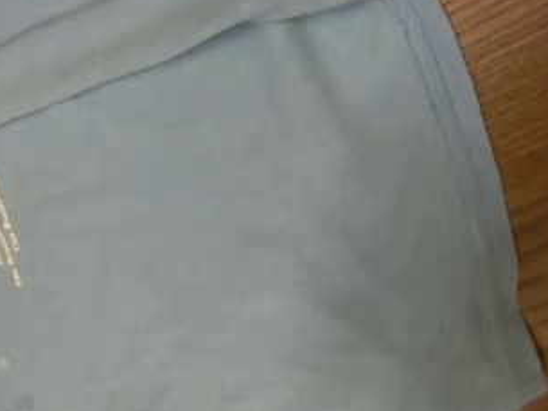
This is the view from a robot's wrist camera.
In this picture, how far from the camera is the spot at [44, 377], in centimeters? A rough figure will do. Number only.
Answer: 34
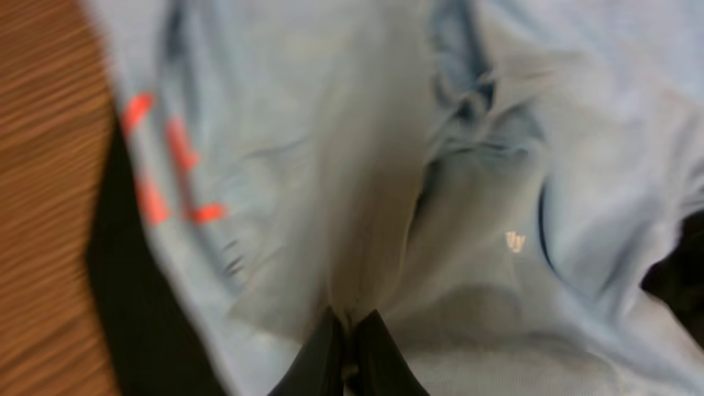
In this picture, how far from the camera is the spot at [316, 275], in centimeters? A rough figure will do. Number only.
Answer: 16
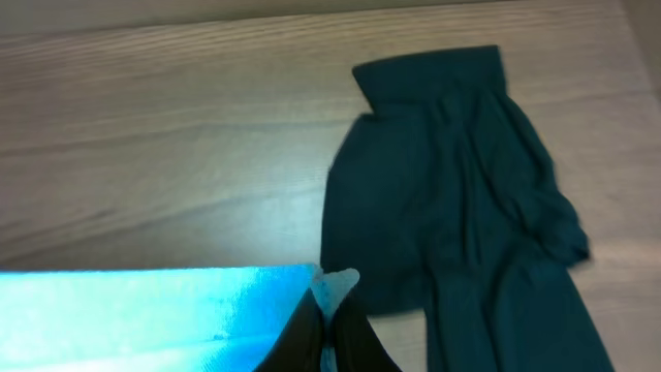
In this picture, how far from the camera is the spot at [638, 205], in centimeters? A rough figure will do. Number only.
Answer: 44
